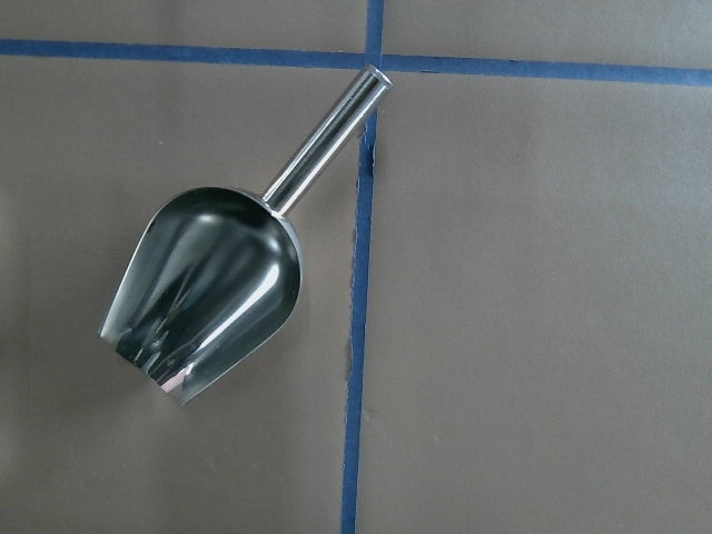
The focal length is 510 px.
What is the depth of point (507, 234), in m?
0.33
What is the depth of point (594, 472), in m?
0.35
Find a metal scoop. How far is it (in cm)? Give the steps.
Position in the image: (211, 283)
Edges: (140, 367), (379, 70)
Span in the image = √((379 − 140)² + (367 − 70)²) = 381 px
Actual span ≈ 23.2 cm
Depth = focal length × actual span / span in the image = 510 × 23.2 / 381 = 31.1 cm
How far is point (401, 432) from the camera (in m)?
0.35
